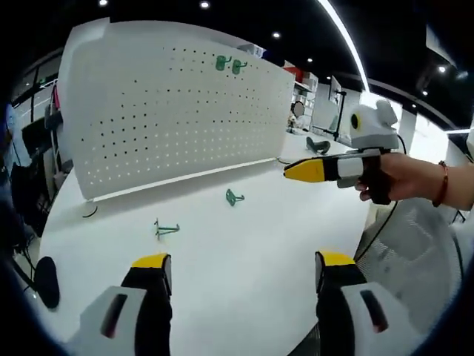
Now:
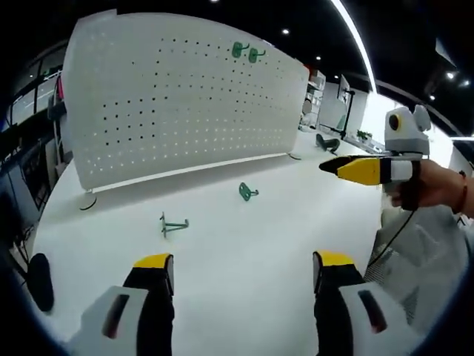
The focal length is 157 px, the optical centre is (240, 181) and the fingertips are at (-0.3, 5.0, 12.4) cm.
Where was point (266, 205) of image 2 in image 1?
[254, 209]
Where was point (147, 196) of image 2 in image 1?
[142, 204]
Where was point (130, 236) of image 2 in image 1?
[128, 240]
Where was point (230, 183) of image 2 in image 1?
[219, 190]
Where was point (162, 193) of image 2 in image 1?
[155, 201]
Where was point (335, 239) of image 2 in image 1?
[322, 239]
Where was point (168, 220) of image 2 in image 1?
[160, 225]
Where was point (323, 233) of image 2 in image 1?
[314, 234]
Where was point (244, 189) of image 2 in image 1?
[230, 195]
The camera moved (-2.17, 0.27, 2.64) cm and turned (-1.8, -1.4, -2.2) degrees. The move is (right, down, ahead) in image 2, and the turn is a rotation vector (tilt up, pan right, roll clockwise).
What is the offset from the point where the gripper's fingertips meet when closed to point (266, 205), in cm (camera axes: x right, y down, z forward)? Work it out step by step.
Same point in image 1: (254, 209)
Lens distortion: small
Corrected for the turn = (254, 209) rotated by (1.8, 1.4, 2.2) degrees = (257, 205)
Disparity in x = 257 - 266 = -9 px, too small to triangulate
Depth by eye ≈ 30.7 cm
Right of the camera = (x - centre x) * depth / focal length = (266 - 240) * 30.7 / 157 = 5.1 cm
Down from the camera = (y - centre y) * depth / focal length = (205 - 181) * 30.7 / 157 = 4.7 cm
Offset = (right, down, depth) - fingertips = (5.1, 4.7, 30.7) - (-0.3, 5.0, 12.4) = (5.4, -0.3, 18.3) cm
Between the fingers? no
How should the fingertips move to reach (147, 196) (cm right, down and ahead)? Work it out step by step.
Same point in image 1: (142, 204)
Lens distortion: too large to triangulate
Depth by eye ≈ 26.8 cm
Right of the camera ≈ -18.4 cm
Down from the camera ≈ 3.0 cm
Offset = (right, down, depth) - fingertips = (-18.4, 3.0, 26.8) - (-0.3, 5.0, 12.4) = (-18.1, -2.0, 14.4) cm
Between the fingers? no
